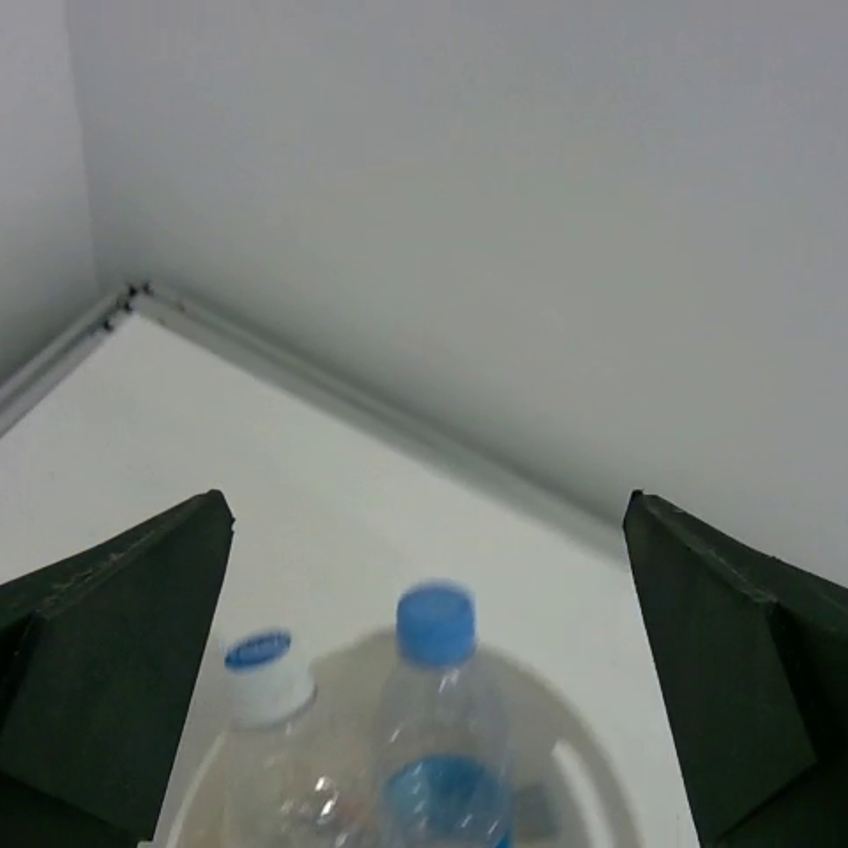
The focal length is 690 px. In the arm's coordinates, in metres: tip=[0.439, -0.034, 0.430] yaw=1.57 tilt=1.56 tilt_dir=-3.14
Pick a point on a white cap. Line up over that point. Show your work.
White cap: at (267, 670)
Spot straight below the gripper: (262, 754)
Gap right in the picture ≈ -0.009 m
Gap up in the picture ≈ 0.022 m
Picture right, in the arm's axes = (cos(yaw), sin(yaw)) = (cos(1.57), sin(1.57)) = (0.001, 1.000)
Picture up, in the arm's axes = (-sin(yaw), cos(yaw)) = (-1.000, 0.001)
Move = gap right * picture right + gap up * picture up = -0.009 * (0.001, 1.000) + 0.022 * (-1.000, 0.001) = (-0.022, -0.009) m
Target = tip + move = (0.439, -0.034) + (-0.022, -0.009) = (0.417, -0.043) m
Distance to move = sqrt((-0.022)^2 + (-0.009)^2) = 0.024 m
Lined up before the move (within 0.02 m)? 0.024 >= 0.02, so no
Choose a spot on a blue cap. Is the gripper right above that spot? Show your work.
Blue cap: at (437, 610)
Spot straight below the gripper: (262, 754)
Gap right in the picture ≈ 0.049 m
Gap up in the picture ≈ 0.039 m
Picture right, in the arm's axes = (cos(yaw), sin(yaw)) = (cos(1.57), sin(1.57)) = (0.001, 1.000)
Picture up, in the arm's axes = (-sin(yaw), cos(yaw)) = (-1.000, 0.001)
Move = gap right * picture right + gap up * picture up = 0.049 * (0.001, 1.000) + 0.039 * (-1.000, 0.001) = (-0.039, 0.049) m
Target = tip + move = (0.439, -0.034) + (-0.039, 0.049) = (0.400, 0.015) m
Distance to move = sqrt((-0.039)^2 + 0.049^2) = 0.063 m
Lined up (within 0.02 m)? 0.063 >= 0.02, so no
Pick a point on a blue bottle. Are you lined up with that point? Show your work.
Blue bottle: at (428, 696)
Spot straight below the gripper: (262, 754)
Gap right in the picture ≈ 0.067 m
Gap up in the picture ≈ 0.025 m
Picture right, in the arm's axes = (cos(yaw), sin(yaw)) = (cos(1.57), sin(1.57)) = (0.001, 1.000)
Picture up, in the arm's axes = (-sin(yaw), cos(yaw)) = (-1.000, 0.001)
Move = gap right * picture right + gap up * picture up = 0.067 * (0.001, 1.000) + 0.025 * (-1.000, 0.001) = (-0.025, 0.067) m
Target = tip + move = (0.439, -0.034) + (-0.025, 0.067) = (0.414, 0.033) m
Distance to move = sqrt((-0.025)^2 + 0.067^2) = 0.072 m
Lined up (within 0.02 m)? 0.072 >= 0.02, so no
